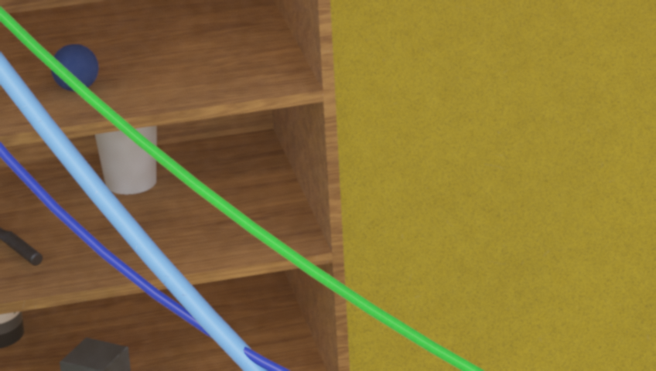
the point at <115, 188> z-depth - 199 cm
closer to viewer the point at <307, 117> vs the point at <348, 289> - the point at <348, 289>
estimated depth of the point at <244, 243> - 190 cm
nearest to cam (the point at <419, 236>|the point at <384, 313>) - the point at <384, 313>
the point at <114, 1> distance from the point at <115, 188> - 17 cm
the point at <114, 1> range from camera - 199 cm
